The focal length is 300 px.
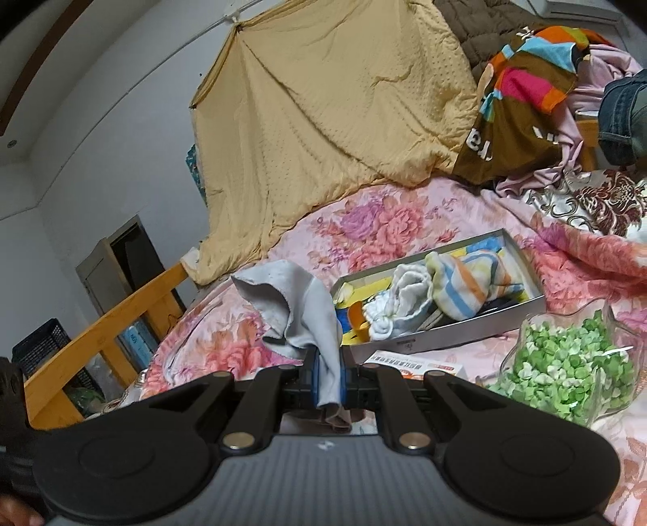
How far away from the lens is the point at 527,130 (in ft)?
1.513

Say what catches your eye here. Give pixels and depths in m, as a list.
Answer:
- grey tray (445, 330): 0.325 m

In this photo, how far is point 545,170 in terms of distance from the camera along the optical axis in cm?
45.1

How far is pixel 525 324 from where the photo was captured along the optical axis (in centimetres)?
24.6

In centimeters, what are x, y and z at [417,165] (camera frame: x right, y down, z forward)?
(23.8, -30.6, 73.4)

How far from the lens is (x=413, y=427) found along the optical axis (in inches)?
2.32

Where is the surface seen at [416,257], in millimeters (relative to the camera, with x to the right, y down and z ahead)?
(170, -45, 559)

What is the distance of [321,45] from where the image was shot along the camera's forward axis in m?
0.978

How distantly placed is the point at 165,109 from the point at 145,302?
1.175 meters

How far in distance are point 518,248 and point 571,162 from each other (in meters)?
0.273

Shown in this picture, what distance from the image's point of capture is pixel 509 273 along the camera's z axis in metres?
0.324

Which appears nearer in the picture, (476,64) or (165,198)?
(476,64)

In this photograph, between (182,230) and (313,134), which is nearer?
(313,134)

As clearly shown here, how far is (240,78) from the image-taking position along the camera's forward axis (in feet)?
3.562

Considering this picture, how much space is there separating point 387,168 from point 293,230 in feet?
1.115

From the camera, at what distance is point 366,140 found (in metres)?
0.912

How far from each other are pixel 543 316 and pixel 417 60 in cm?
94.6

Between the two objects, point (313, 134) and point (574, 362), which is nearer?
point (574, 362)
